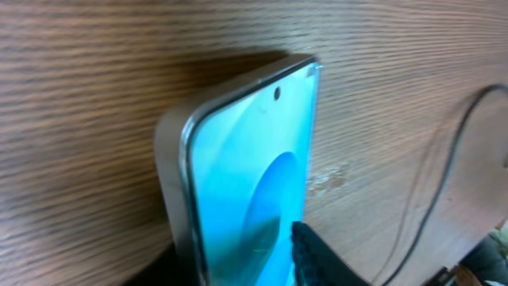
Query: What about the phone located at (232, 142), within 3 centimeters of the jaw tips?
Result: No.
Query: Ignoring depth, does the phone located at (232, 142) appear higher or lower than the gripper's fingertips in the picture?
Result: Higher.
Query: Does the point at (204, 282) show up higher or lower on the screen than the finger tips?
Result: Lower.
